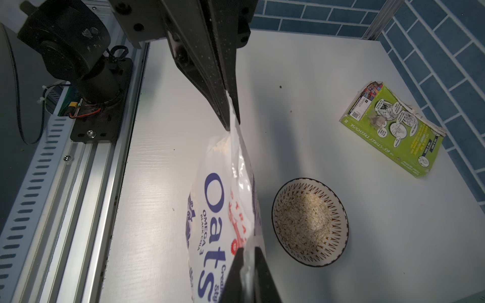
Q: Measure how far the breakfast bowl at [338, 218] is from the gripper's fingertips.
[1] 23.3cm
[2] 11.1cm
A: 1
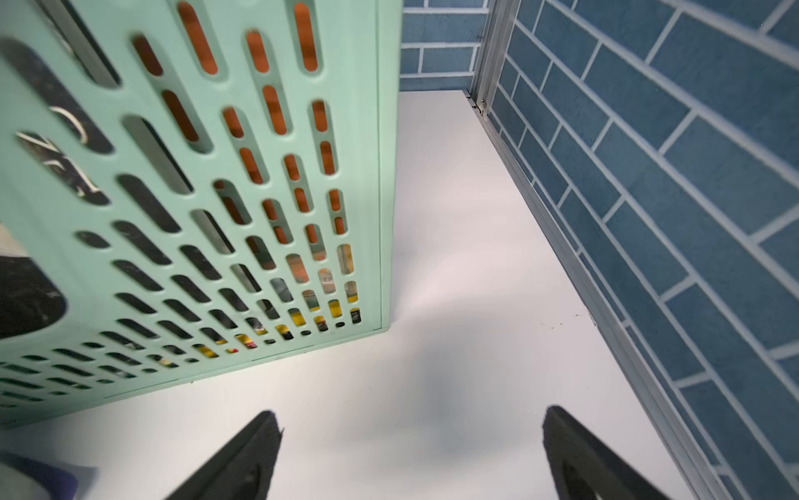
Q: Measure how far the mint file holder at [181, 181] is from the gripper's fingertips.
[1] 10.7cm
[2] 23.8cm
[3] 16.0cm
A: 1
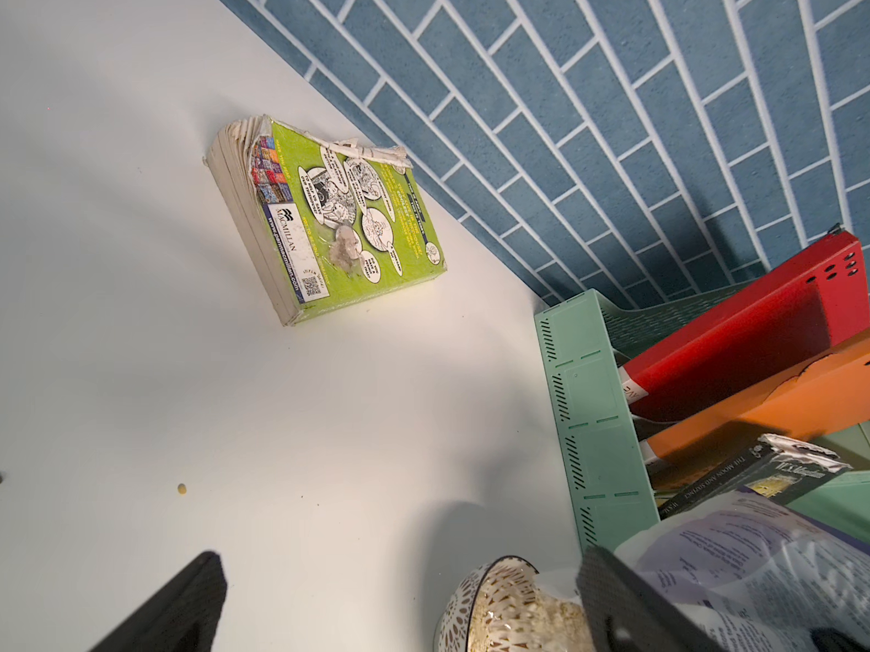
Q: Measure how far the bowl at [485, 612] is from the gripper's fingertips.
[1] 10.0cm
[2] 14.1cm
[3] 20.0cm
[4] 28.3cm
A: 3
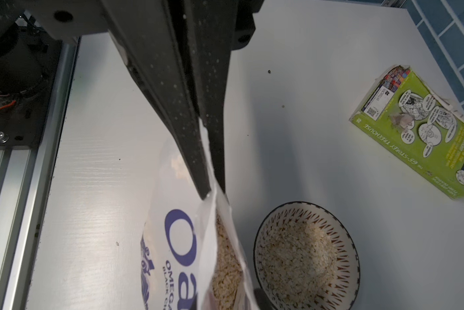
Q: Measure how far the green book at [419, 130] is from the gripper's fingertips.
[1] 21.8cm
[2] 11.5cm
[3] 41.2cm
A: 3
